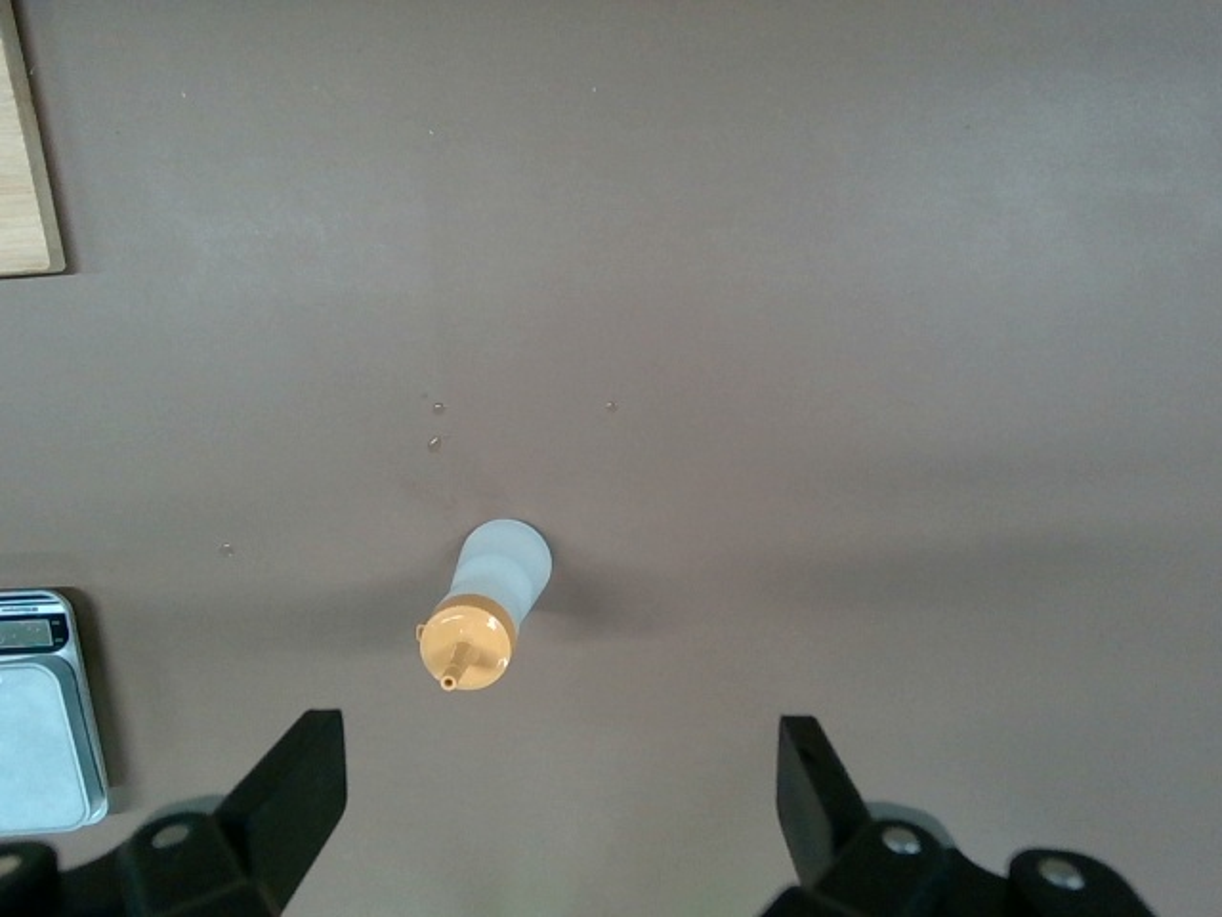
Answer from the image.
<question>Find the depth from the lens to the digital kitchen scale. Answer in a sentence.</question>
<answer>The range from the camera to the digital kitchen scale is 58.0 centimeters.</answer>
